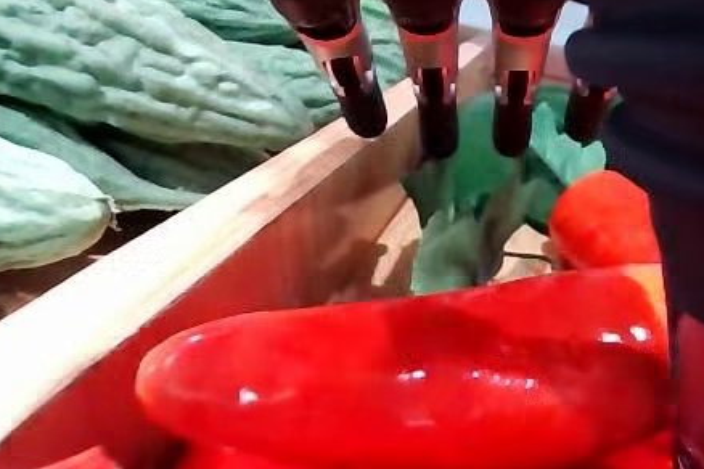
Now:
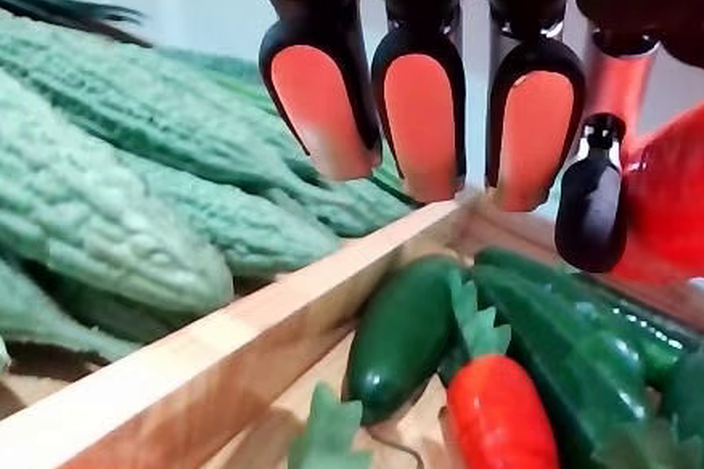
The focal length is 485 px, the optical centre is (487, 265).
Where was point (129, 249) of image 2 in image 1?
[193, 80]
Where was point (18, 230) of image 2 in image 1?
[66, 83]
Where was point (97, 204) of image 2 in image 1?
[141, 35]
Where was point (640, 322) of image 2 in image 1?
hidden
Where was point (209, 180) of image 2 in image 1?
[229, 43]
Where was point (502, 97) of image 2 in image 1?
moved
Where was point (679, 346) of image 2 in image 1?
out of view
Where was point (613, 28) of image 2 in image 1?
on the gripper
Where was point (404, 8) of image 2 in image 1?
on the gripper
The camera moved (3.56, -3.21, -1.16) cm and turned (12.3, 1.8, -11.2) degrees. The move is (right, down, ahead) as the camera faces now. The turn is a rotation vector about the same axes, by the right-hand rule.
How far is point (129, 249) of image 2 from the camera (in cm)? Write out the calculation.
Match in image 1: (193, 80)
Lens distortion: small
With the camera's turn undone = (193, 80) rotated by (-12.3, -1.8, 11.2) degrees = (222, 138)
Disparity in y = 138 - 249 = -111 px
Pixels from centre = 138 - 265 = -127 px
Depth = (focal length * move down - pixels from centre * move ahead) / disparity = (485 * (-3.21) - (-127) * (-1.16)) / (-111) = (-1556.85 - 147.32) / (-111) = -1704.17 / (-111) = 15.4 cm
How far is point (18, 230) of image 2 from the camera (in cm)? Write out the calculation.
Match in image 1: (66, 83)
Lens distortion: small
With the camera's turn undone = (66, 83) rotated by (-12.3, -1.8, 11.2) degrees = (102, 116)
Disparity in y = 116 - 230 = -114 px
Pixels from centre = 116 - 265 = -149 px
Depth = (focal length * move down - pixels from centre * move ahead) / disparity = (485 * (-3.21) - (-149) * (-1.16)) / (-114) = (-1556.85 - 172.84) / (-114) = -1729.69 / (-114) = 15.2 cm
